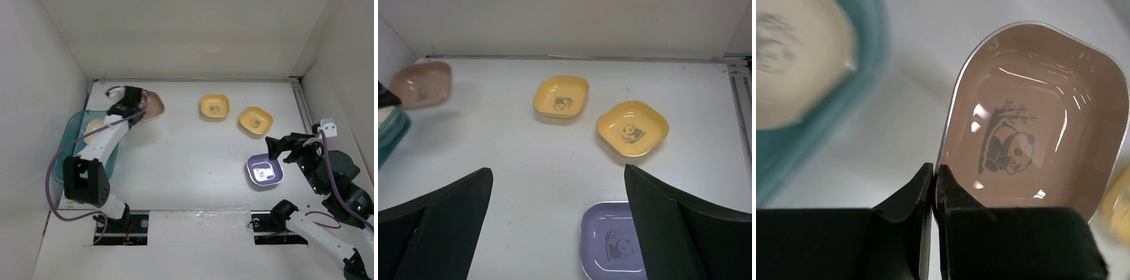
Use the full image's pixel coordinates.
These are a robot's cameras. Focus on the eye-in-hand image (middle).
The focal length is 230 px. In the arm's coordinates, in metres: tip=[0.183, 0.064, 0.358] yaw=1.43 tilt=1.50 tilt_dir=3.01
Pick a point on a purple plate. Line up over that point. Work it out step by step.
Purple plate: pixel (611, 248)
Where the gripper would land: (594, 258)
Gap right in the image ≈ 0.034 m
Gap up in the image ≈ 0.017 m
Image right, in the arm's axes = (cos(yaw), sin(yaw)) = (cos(1.43), sin(1.43)) = (0.140, 0.990)
Image up, in the arm's axes = (-sin(yaw), cos(yaw)) = (-0.990, 0.140)
Move = gap right × image right + gap up × image up = 0.034 × (0.140, 0.990) + 0.017 × (-0.990, 0.140) = (-0.012, 0.036) m
Target = tip + move = (0.183, 0.064) + (-0.012, 0.036) = (0.171, 0.100) m
Distance to move = √((-0.012)² + 0.036²) = 0.038 m
Lined up to begin with (within 0.02 m)? 0.038 ≥ 0.02, so no
